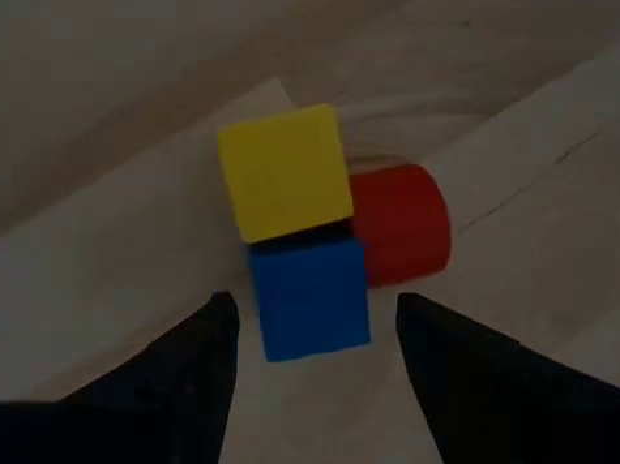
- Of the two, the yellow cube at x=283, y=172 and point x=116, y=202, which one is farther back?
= point x=116, y=202
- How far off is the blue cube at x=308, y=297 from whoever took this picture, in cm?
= 11.2
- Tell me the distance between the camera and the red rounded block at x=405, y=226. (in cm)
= 12.4
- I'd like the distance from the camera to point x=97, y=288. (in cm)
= 12.9
